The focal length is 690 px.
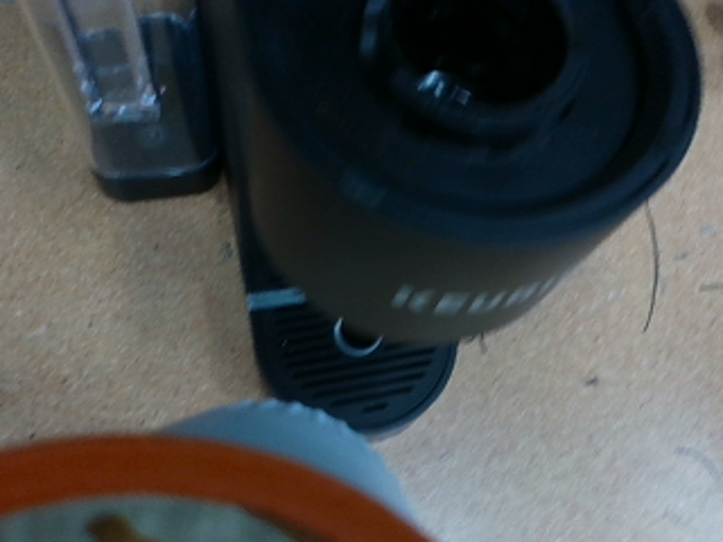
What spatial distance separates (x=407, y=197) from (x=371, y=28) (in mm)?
49

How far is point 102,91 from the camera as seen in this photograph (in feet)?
0.907

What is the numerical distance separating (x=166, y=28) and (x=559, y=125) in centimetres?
21.3

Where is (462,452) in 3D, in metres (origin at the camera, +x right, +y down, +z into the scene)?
(0.052, 0.107, 0.408)

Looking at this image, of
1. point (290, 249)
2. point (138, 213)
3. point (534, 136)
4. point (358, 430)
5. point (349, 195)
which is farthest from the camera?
point (138, 213)

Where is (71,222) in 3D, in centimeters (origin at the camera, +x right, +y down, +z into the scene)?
(-18.5, -2.9, 42.7)

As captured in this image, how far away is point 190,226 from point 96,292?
6.8 centimetres

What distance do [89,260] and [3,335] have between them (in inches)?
2.46

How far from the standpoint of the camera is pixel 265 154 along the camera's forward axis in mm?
175

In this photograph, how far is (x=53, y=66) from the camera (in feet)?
1.101

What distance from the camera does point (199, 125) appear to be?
39.3 cm

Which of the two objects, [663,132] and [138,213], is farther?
[138,213]

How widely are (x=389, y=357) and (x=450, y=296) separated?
216mm

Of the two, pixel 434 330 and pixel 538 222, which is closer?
pixel 538 222

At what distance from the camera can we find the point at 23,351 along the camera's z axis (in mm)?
395

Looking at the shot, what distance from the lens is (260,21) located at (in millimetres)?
167

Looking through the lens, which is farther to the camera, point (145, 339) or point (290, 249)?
point (145, 339)

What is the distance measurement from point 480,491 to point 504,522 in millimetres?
22

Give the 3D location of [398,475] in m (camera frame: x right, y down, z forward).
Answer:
(0.015, 0.117, 0.397)

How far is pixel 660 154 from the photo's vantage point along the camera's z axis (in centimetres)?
17.0

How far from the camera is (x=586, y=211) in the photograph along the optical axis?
0.532 ft

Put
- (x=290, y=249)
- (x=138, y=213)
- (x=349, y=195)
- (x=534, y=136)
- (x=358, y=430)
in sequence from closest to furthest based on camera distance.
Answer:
(x=349, y=195) → (x=534, y=136) → (x=290, y=249) → (x=358, y=430) → (x=138, y=213)

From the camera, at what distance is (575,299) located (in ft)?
1.496
